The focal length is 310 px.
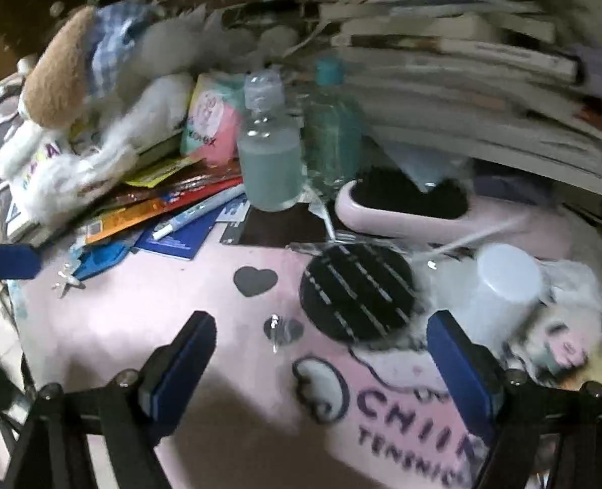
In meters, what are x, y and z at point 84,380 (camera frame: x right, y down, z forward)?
(-0.136, 0.086, 0.144)

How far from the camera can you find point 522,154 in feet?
0.552

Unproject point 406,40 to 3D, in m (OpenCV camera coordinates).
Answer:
(0.098, -0.196, 0.236)

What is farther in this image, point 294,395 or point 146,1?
point 146,1

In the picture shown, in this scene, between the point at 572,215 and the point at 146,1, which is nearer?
the point at 572,215

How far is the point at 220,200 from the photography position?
9.94 inches

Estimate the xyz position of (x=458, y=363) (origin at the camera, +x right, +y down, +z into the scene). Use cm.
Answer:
(4.9, 3.8, 8.3)

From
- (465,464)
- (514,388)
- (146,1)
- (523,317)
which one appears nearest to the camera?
(514,388)

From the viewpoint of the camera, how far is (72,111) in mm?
181

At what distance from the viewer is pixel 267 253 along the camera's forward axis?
0.217 metres

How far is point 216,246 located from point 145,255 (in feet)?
0.197

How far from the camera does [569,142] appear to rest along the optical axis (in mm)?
142

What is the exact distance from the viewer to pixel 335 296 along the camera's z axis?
165mm

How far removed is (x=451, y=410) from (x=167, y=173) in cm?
27.9

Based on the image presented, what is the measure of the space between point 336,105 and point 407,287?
0.141 m

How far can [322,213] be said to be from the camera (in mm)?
242

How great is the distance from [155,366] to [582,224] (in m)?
0.303

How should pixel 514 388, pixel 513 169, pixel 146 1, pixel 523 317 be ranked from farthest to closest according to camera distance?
1. pixel 146 1
2. pixel 513 169
3. pixel 523 317
4. pixel 514 388

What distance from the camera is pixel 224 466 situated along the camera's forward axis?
0.380 ft

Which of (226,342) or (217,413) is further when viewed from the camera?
(226,342)

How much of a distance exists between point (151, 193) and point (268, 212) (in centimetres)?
11.2

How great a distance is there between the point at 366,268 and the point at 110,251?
0.660 ft

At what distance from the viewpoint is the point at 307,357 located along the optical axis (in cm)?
15.9
